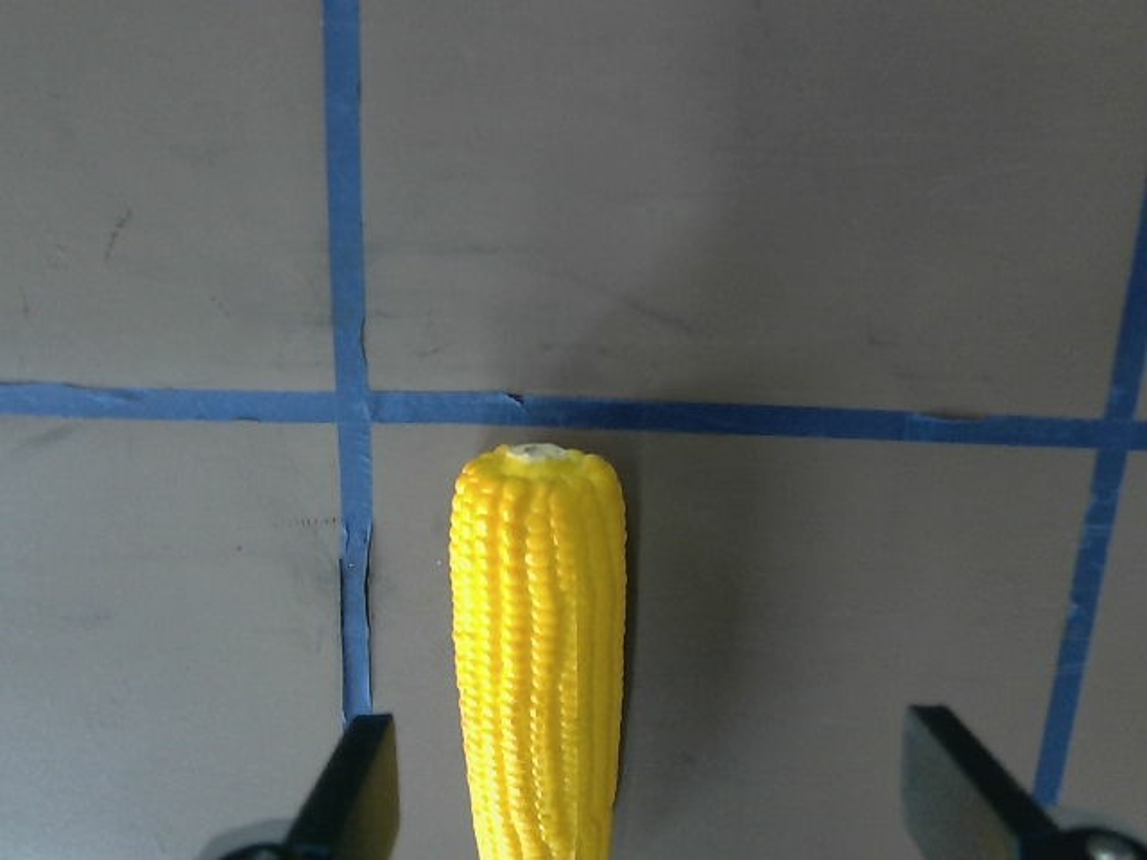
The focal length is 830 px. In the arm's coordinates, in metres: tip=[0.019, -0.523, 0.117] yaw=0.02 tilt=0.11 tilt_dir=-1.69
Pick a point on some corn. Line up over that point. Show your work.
Corn: at (540, 509)
Where the gripper would land: (625, 572)
Error right in the image ≈ -0.024 m
Error up in the image ≈ 0.022 m
Image right, in the arm's axes = (cos(yaw), sin(yaw)) = (cos(0.02), sin(0.02)) = (1.000, 0.020)
Image up, in the arm's axes = (-sin(yaw), cos(yaw)) = (-0.020, 1.000)
Move = error right * image right + error up * image up = -0.024 * (1.000, 0.020) + 0.022 * (-0.020, 1.000) = (-0.024, 0.022) m
New position = tip + move = (0.019, -0.523) + (-0.024, 0.022) = (-0.005, -0.501) m
Distance to move = sqrt((-0.024)^2 + 0.022^2) = 0.033 m
Lined up to begin with (within 0.02 m)? 0.033 >= 0.02, so no
